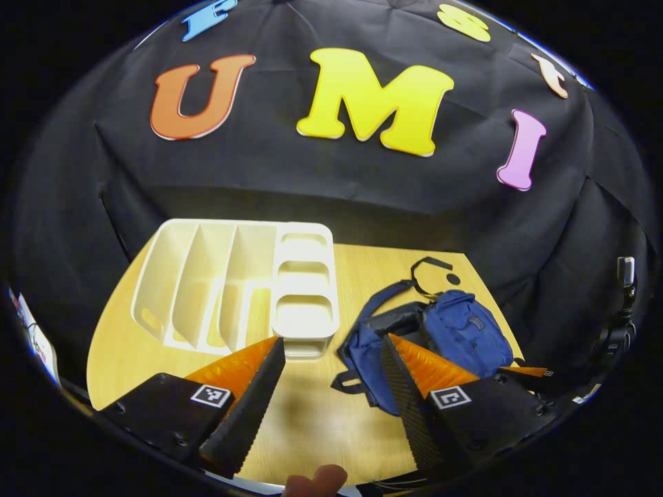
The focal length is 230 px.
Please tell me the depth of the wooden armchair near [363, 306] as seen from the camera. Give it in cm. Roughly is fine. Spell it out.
not found
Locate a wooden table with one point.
[315, 414]
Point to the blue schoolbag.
[467, 331]
